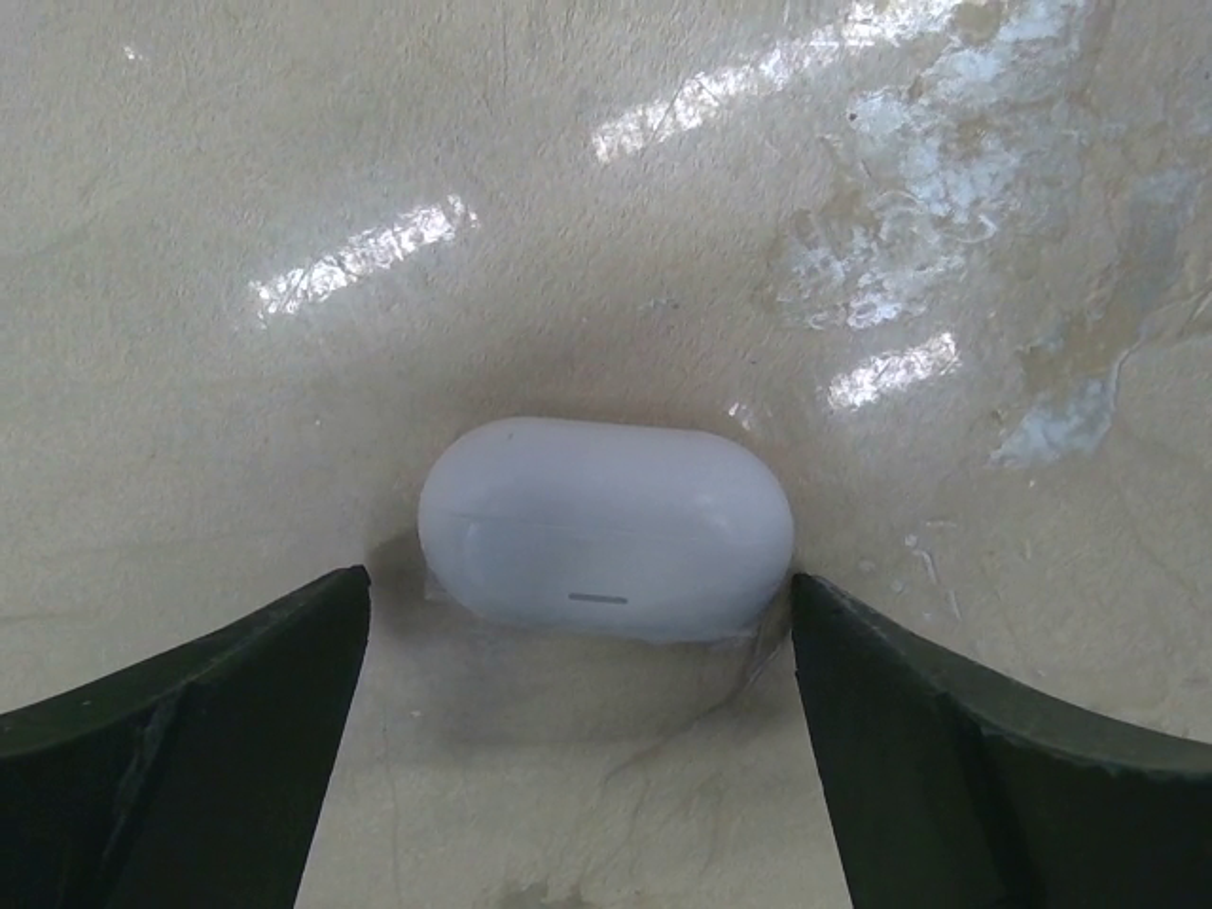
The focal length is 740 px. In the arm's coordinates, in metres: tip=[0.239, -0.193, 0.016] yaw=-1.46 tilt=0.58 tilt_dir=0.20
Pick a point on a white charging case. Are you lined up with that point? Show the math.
White charging case: at (633, 531)
Going straight down, the gripper lands at: (577, 582)
Gap right in the picture ~ 0.012 m
Gap up in the picture ~ 0.018 m
Picture right, in the arm's axes = (cos(yaw), sin(yaw)) = (cos(-1.46), sin(-1.46)) = (0.111, -0.994)
Picture up, in the arm's axes = (-sin(yaw), cos(yaw)) = (0.994, 0.111)
Move = gap right * picture right + gap up * picture up = 0.012 * (0.111, -0.994) + 0.018 * (0.994, 0.111) = (0.019, -0.010) m
New position = tip + move = (0.239, -0.193) + (0.019, -0.010) = (0.258, -0.203) m
Distance to move = sqrt(0.019**2 + (-0.010)**2) = 0.021 m
Lined up (within 0.02 m)? 0.021 >= 0.02, so no
